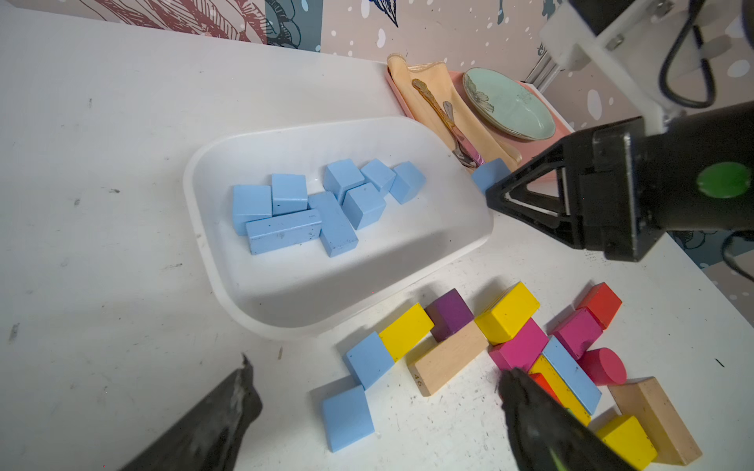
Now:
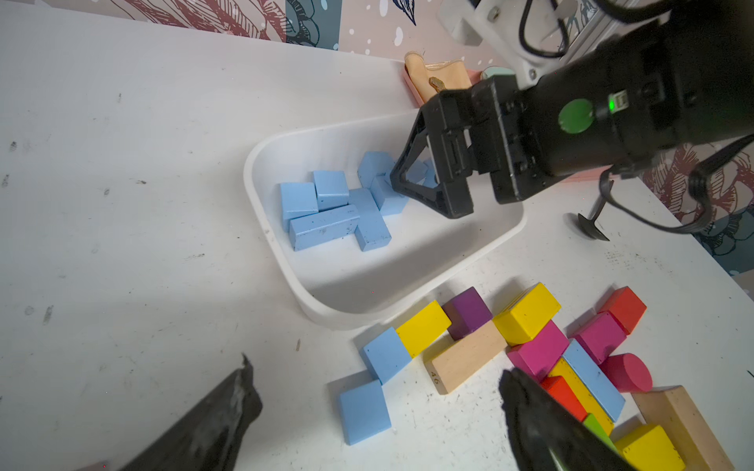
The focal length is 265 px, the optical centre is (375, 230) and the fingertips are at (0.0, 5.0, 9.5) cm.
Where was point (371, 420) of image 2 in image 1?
[354, 426]
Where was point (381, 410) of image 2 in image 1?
[365, 415]
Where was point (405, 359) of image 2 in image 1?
[388, 363]
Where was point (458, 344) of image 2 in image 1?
[440, 345]
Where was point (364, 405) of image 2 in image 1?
[347, 411]
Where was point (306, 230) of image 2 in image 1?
[261, 234]
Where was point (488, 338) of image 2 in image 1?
[470, 338]
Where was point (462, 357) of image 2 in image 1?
[444, 358]
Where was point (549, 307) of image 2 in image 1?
[529, 306]
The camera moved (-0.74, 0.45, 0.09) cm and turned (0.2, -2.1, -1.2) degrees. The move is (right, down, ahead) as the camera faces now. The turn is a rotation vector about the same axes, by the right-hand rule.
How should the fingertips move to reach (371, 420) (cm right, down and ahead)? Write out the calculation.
Same point in image 1: (354, 426)
Lens distortion: small
Corrected for the turn = (354, 426) rotated by (-0.2, 2.1, 1.2) degrees = (360, 427)
Disparity in x = 360 - 371 = -11 px
Pixels from centre = 360 - 375 = -15 px
Depth = (focal length × move right - pixels from centre × move ahead) / disparity = (265 × (-0.74) - (-15) × 0.09) / (-11) = (-196.1 - (-1.35)) / (-11) = -194.75 / (-11) = 17.7 cm
Right of the camera ≈ -0.2 cm
Down from the camera ≈ 12.0 cm
Offset = (right, down, depth) - fingertips = (-0.2, 12.0, 17.7) - (0.0, 5.0, 9.5) = (-0.2, 7.0, 8.2) cm
Between the fingers? no
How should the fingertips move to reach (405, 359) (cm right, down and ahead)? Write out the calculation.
Same point in image 1: (388, 363)
Lens distortion: small
Corrected for the turn = (388, 363) rotated by (-0.2, 2.1, 1.2) degrees = (395, 365)
Disparity in x = 395 - 405 = -10 px
Pixels from centre = 395 - 375 = 20 px
Depth = (focal length × move right - pixels from centre × move ahead) / disparity = (265 × (-0.74) - 20 × 0.09) / (-10) = (-196.1 - 1.8) / (-10) = -197.9 / (-10) = 19.8 cm
Right of the camera ≈ 2.3 cm
Down from the camera ≈ 9.1 cm
Offset = (right, down, depth) - fingertips = (2.3, 9.1, 19.8) - (0.0, 5.0, 9.5) = (2.3, 4.1, 10.3) cm
Between the fingers? no
